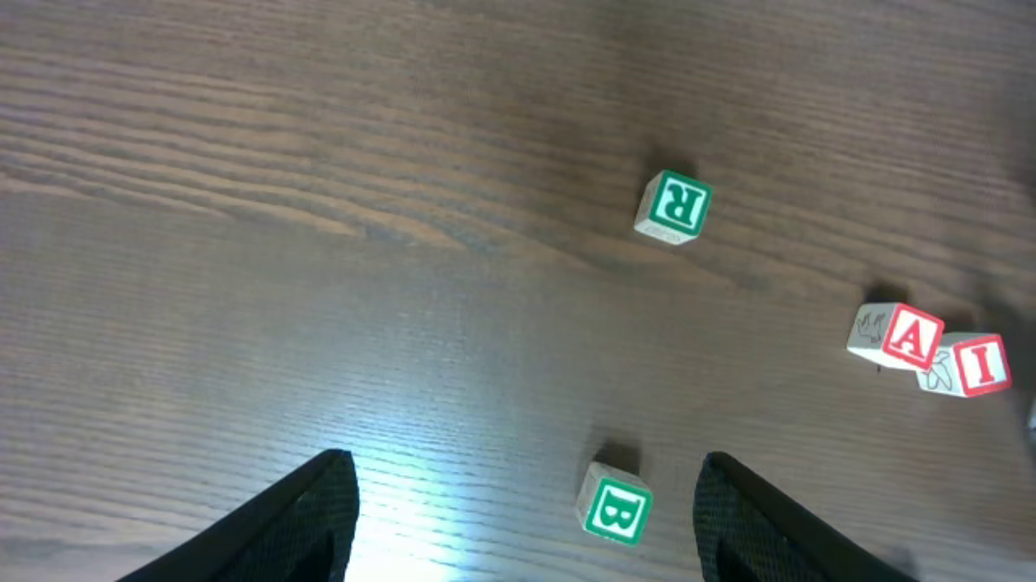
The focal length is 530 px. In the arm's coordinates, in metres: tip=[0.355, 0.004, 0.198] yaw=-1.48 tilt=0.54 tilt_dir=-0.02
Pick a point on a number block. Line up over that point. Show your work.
Number block: at (897, 332)
Where the gripper would land: (495, 378)
Gap right in the image ≈ 0.219 m
Gap up in the image ≈ 0.029 m
Image right, in the arm's axes = (cos(yaw), sin(yaw)) = (cos(-1.48), sin(-1.48)) = (0.091, -0.996)
Image up, in the arm's axes = (-sin(yaw), cos(yaw)) = (0.996, 0.091)
Move = gap right · image right + gap up · image up = 0.219 · (0.091, -0.996) + 0.029 · (0.996, 0.091) = (0.049, -0.215) m
Goal = tip + move = (0.355, 0.004) + (0.049, -0.215) = (0.404, -0.211) m
Length of the move = √(0.049² + (-0.215)²) = 0.221 m
Lined up already (within 0.02 m)? 0.221 ≥ 0.02, so no
